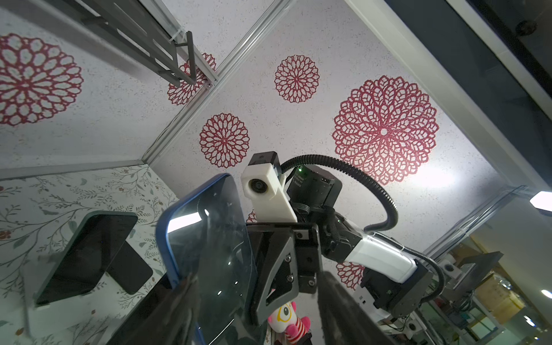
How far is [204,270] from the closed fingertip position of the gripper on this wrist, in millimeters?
35

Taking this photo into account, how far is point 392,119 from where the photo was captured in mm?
739

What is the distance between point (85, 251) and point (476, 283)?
108.5cm

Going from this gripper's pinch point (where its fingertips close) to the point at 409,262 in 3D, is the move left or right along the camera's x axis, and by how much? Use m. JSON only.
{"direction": "right", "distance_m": 0.276}

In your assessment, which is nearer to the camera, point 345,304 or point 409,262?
point 345,304

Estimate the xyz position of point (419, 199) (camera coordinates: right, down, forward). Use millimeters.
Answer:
(634, 106, 761)

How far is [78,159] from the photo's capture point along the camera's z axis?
1.735 ft

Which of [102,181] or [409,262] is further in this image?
[102,181]

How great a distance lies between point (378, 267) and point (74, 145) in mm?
742

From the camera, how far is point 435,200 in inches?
29.78

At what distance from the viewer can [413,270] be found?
0.354 m

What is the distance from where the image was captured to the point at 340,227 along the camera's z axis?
312mm

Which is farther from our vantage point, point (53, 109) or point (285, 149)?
point (285, 149)

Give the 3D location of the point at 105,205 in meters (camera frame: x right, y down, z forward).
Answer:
(-0.388, 0.081, 0.488)

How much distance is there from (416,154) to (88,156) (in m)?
1.112

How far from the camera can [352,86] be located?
0.739m

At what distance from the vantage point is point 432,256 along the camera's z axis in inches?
29.93

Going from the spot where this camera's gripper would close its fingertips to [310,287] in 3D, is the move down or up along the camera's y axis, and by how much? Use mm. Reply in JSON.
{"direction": "down", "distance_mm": 70}

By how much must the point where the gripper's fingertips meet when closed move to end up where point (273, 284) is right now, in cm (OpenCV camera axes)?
(1.5, 6.1, 10.8)

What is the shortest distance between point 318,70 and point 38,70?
75.8cm

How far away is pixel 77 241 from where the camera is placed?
0.850ft

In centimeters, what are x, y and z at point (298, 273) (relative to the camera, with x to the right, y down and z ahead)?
(4.4, 10.8, 21.7)

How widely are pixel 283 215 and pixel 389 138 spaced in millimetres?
726

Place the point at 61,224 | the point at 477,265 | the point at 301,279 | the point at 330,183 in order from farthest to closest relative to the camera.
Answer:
1. the point at 477,265
2. the point at 61,224
3. the point at 330,183
4. the point at 301,279

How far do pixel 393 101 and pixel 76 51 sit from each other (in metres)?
0.924

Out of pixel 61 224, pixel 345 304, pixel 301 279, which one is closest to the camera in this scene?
pixel 345 304

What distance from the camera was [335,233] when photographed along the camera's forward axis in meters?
0.297
